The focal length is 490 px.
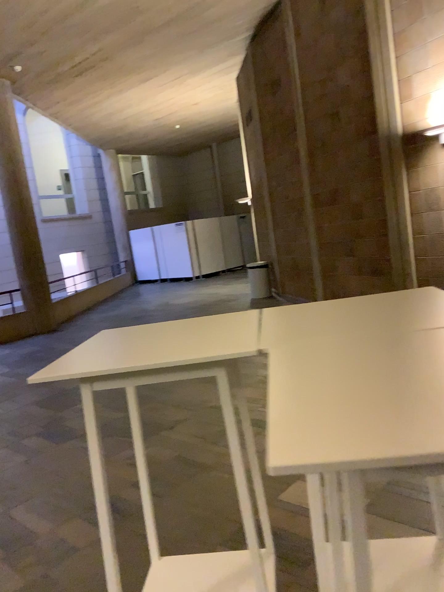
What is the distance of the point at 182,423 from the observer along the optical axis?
3934mm

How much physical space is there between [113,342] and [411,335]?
86cm

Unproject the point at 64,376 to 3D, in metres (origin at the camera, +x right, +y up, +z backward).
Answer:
(-0.42, -0.23, -1.30)

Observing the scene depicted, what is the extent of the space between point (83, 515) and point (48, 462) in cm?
86

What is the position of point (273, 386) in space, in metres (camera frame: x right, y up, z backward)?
(0.09, -0.18, -0.90)

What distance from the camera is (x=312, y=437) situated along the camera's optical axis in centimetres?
67

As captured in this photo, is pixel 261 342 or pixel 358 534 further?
pixel 261 342

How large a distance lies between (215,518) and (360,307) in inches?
64.7

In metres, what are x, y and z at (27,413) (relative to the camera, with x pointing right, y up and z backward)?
(-1.81, -1.17, -4.61)

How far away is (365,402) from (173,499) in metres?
2.33

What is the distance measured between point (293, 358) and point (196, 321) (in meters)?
0.63

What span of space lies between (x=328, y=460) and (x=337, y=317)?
83 cm

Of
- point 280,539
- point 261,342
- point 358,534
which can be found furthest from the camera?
point 280,539

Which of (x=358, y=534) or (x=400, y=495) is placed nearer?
(x=358, y=534)

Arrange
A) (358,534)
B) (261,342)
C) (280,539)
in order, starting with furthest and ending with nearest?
1. (280,539)
2. (261,342)
3. (358,534)

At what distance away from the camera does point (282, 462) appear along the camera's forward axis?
0.62m

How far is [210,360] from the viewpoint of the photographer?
4.15 feet

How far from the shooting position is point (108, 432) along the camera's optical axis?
4.13 meters

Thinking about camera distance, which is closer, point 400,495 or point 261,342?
point 261,342

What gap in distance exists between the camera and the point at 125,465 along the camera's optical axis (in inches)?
131

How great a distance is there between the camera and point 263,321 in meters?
1.47

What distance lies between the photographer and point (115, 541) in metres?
2.45

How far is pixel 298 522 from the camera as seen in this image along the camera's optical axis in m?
2.38
